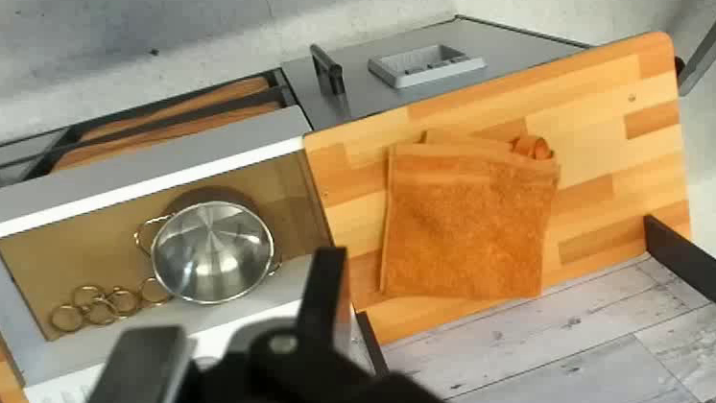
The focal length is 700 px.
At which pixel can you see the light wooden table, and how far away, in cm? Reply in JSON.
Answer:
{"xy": [601, 87], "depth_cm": 71.0}

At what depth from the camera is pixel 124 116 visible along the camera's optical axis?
1.18m

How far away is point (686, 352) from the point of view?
0.63 metres

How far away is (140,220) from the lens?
30.10 inches

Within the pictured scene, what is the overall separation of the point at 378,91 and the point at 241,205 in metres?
0.20

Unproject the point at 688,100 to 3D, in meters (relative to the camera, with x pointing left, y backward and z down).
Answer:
(-0.660, -1.349, -0.203)

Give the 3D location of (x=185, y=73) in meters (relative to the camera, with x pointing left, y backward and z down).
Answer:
(0.285, -1.209, -0.215)

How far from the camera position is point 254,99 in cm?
101.7

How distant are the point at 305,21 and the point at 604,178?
2.144ft

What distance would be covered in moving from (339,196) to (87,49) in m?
0.67

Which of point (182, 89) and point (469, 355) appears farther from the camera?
point (182, 89)

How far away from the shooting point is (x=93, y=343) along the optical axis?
757 mm

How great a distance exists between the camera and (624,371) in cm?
63.2

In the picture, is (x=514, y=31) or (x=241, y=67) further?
(x=241, y=67)

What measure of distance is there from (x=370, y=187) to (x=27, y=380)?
0.38 metres

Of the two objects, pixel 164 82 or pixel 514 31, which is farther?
pixel 164 82

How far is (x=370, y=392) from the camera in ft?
0.31

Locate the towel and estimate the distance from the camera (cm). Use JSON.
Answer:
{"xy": [471, 222], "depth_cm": 72.2}

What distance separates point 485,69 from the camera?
2.518ft
